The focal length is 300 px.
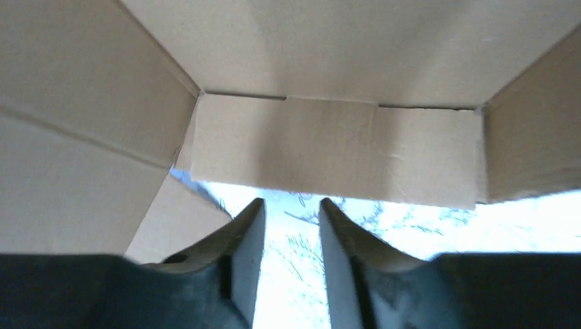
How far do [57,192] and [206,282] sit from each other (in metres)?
0.10

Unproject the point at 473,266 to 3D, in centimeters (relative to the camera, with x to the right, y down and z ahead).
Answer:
(2.0, 1.1, 3.2)

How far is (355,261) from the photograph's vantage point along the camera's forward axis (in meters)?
0.07

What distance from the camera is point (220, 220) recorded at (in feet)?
0.69

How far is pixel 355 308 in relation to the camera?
0.217 ft

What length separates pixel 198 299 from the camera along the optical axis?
0.05 meters

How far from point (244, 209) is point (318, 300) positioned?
113mm

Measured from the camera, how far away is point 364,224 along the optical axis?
0.20 meters

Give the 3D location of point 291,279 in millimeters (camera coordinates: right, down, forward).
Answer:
(-1, 78, 206)

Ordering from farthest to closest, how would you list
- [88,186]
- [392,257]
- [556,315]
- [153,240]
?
[153,240], [88,186], [392,257], [556,315]

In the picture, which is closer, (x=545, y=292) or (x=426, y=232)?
(x=545, y=292)

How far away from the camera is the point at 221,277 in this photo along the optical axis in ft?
0.22

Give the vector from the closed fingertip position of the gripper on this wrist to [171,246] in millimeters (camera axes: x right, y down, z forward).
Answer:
(-89, 39, 68)

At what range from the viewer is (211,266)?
0.07m

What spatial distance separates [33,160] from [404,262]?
13.0cm

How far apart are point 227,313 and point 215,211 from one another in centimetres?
14.4

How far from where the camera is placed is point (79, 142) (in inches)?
4.82

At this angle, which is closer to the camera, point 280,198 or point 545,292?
point 545,292

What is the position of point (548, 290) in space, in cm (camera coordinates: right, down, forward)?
(2.7, 1.3, 3.1)

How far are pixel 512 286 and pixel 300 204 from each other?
0.17 meters

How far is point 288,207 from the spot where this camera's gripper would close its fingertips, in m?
0.05

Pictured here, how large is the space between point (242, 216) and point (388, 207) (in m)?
0.11

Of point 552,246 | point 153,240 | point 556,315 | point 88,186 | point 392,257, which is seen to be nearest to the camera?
point 556,315

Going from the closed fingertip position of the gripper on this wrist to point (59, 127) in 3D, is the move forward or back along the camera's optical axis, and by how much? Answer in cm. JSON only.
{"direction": "back", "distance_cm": 3.7}

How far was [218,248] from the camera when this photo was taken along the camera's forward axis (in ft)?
0.27

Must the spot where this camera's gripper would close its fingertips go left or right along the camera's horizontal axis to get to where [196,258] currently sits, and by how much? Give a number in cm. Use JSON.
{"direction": "left", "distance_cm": 2.4}
